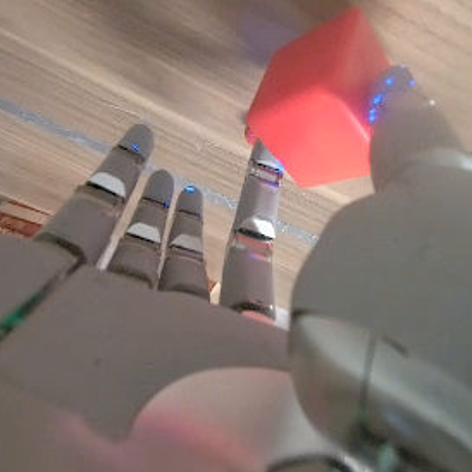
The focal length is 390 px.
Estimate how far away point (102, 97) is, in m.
0.259
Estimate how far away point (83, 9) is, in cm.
19.9
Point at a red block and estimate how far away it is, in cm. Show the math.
Pixel: (307, 116)
Edges: (291, 43), (365, 174)
Apparent span = sqrt((365 - 291)**2 + (174 - 43)**2) = 150 px
Physical span ~ 5.4 cm
Depth = focal length * physical span / apparent span = 390 * 5.4 / 150 = 14.0 cm
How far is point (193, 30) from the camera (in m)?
0.190
